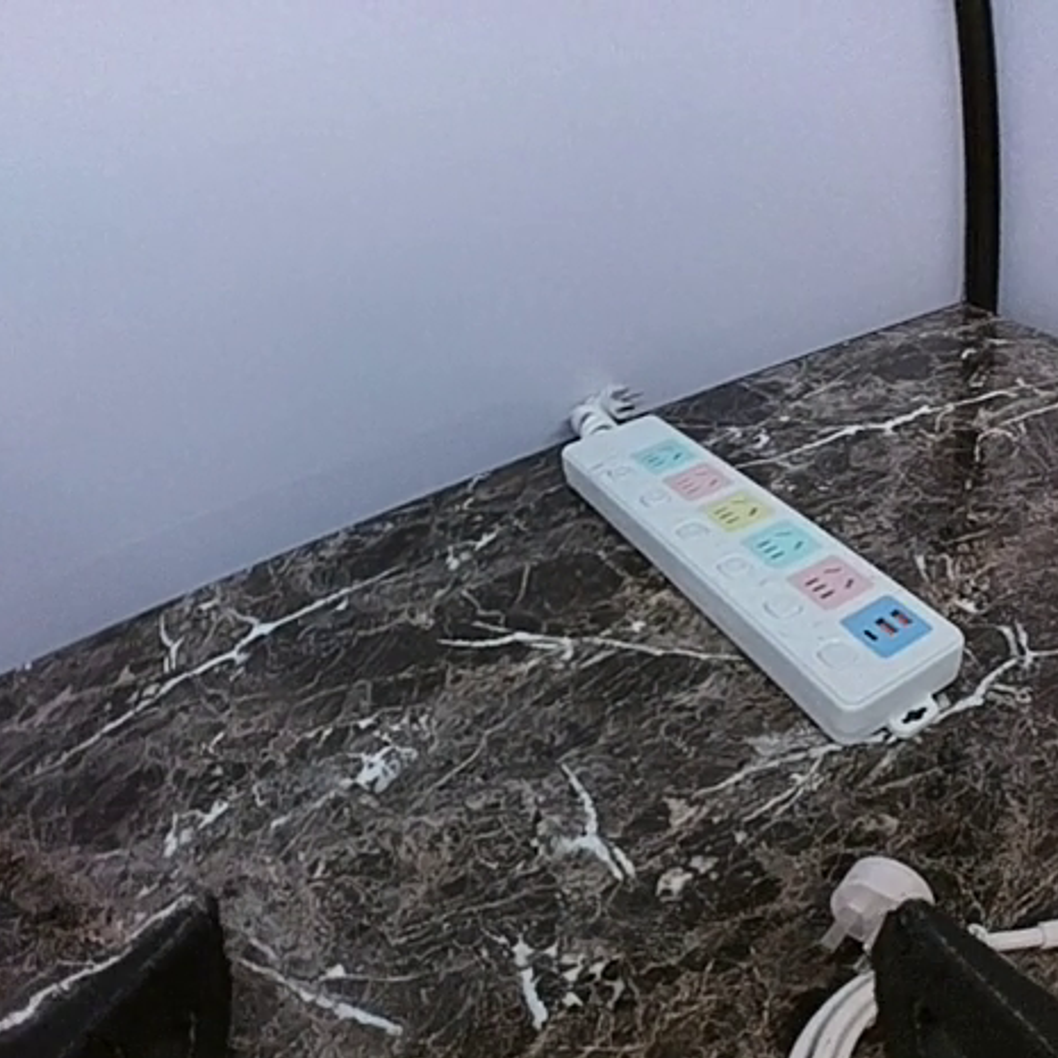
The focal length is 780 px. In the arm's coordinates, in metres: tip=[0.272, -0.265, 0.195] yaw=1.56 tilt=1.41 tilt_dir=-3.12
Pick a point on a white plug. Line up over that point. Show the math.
White plug: pixel (877, 886)
Where the gripper would land: below the picture
Error right in the picture ≈ 0.087 m
Error up in the picture ≈ 0.086 m
Picture right, in the arm's axes = (cos(yaw), sin(yaw)) = (cos(1.56), sin(1.56)) = (0.011, 1.000)
Picture up, in the arm's axes = (-sin(yaw), cos(yaw)) = (-1.000, 0.011)
Move = error right * picture right + error up * picture up = 0.087 * (0.011, 1.000) + 0.086 * (-1.000, 0.011) = (-0.085, 0.088) m
Goal = tip + move = (0.272, -0.265) + (-0.085, 0.088) = (0.187, -0.177) m
Length of the move = sqrt((-0.085)^2 + 0.088^2) = 0.122 m
Lined up before moving (within 0.02 m)? 0.122 >= 0.02, so no
